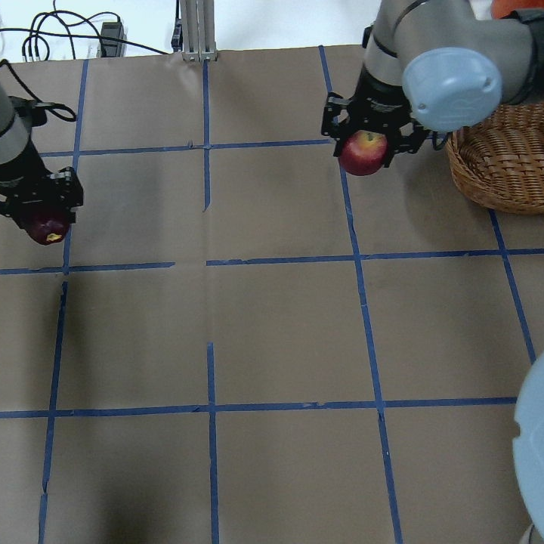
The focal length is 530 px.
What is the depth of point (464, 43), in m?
0.460
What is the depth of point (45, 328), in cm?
85.2
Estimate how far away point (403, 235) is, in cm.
88.5
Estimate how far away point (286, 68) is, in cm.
104.7
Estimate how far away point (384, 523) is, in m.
0.712
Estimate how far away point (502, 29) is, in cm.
46.5
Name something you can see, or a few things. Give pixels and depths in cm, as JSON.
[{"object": "aluminium frame post", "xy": [199, 44], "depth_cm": 103.0}]
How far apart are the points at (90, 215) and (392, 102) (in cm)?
53.0
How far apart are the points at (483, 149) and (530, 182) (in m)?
0.094
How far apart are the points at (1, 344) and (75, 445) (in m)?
0.205
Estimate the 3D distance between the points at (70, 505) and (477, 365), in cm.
63.1
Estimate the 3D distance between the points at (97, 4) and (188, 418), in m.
1.027
